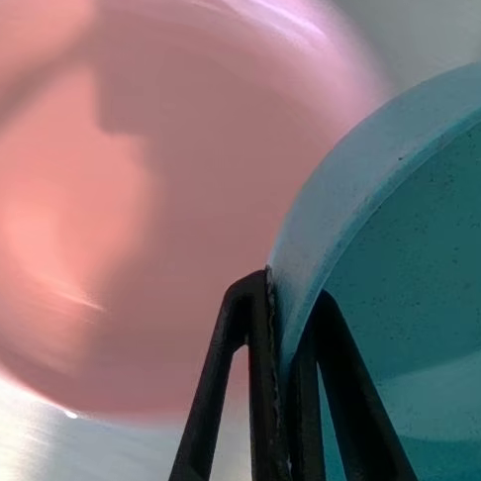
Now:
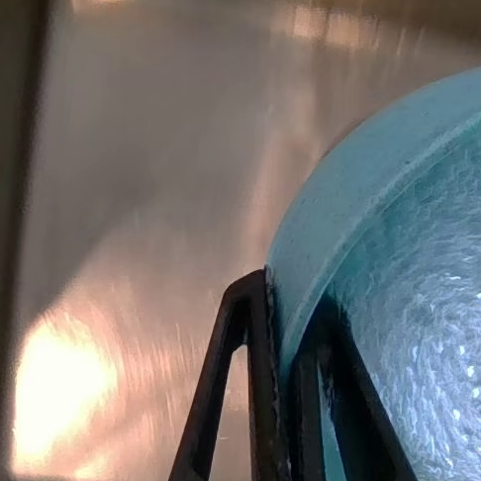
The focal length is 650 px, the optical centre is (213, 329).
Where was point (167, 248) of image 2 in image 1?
hidden
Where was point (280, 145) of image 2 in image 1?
out of view
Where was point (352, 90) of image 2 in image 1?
out of view
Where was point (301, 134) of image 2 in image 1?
out of view
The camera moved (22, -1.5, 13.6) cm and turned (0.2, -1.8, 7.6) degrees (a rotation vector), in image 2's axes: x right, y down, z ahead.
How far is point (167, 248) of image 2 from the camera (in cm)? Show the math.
In image 1: hidden, so can't triangulate
Depth ≈ 40.0 cm
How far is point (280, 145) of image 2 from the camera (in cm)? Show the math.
In image 1: out of view, so can't triangulate
Depth ≈ 39.9 cm
